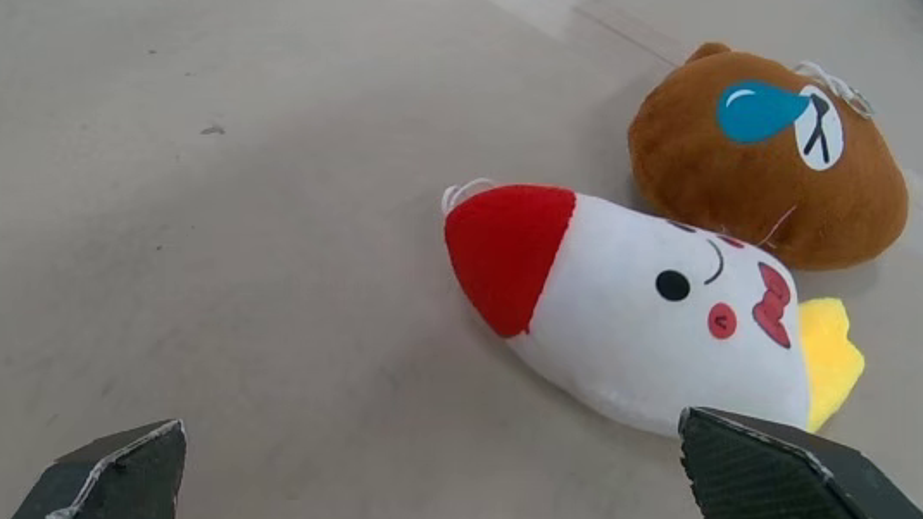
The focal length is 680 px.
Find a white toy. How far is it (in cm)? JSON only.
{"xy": [635, 314], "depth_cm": 17.7}
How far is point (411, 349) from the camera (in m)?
0.207
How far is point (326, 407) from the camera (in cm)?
19.1
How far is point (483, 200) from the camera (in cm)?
19.4
